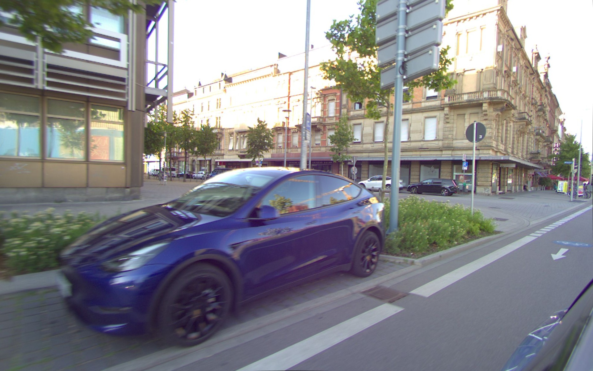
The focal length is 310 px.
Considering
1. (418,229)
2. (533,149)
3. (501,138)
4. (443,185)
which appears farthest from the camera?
(533,149)

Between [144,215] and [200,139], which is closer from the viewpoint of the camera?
[144,215]

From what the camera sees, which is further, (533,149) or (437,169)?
(533,149)

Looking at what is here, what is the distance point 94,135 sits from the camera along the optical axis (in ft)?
37.4

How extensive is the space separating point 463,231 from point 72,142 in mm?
12829

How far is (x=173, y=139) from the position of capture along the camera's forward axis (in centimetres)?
4020

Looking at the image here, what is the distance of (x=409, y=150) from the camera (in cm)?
3278

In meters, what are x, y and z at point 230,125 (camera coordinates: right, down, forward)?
(-10.68, -9.48, 53.16)

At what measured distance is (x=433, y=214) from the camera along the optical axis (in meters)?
8.16

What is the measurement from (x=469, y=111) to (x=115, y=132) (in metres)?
29.6

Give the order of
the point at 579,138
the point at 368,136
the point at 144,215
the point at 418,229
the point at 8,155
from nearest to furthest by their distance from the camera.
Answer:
the point at 144,215 < the point at 418,229 < the point at 8,155 < the point at 368,136 < the point at 579,138

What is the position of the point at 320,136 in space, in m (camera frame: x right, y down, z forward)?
(3.73, -5.80, 40.78)

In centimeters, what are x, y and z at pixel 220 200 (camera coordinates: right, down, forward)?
(-112, 28, 478)

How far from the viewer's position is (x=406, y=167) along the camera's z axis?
107 feet

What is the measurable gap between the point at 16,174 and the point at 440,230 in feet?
41.8

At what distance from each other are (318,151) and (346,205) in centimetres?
3619

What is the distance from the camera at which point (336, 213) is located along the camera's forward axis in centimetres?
421

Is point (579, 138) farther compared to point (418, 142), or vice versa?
point (579, 138)

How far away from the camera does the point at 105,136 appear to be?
38.0ft

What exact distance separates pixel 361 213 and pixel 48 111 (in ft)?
38.1

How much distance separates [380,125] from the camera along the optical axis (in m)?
35.1

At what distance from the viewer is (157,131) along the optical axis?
34443mm

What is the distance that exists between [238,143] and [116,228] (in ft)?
157
